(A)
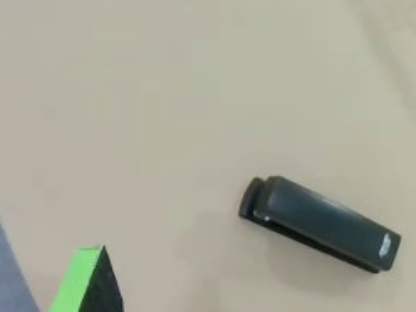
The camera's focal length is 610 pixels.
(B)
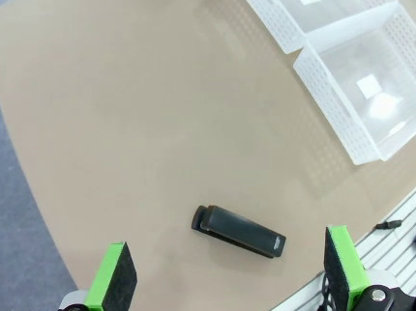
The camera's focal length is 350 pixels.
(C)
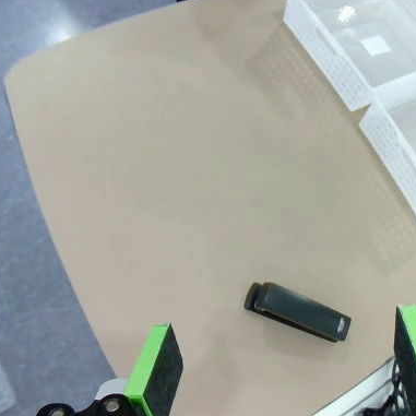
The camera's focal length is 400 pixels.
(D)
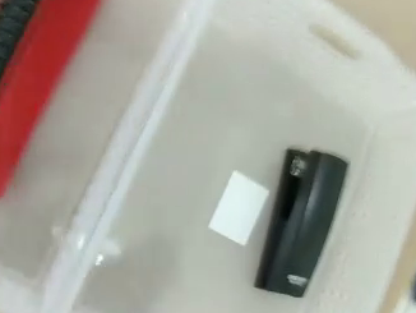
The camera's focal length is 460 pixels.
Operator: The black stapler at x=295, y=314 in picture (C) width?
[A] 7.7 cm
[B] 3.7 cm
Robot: [B]
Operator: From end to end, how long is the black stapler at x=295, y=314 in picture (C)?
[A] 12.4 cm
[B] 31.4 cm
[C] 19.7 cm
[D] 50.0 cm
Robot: [A]
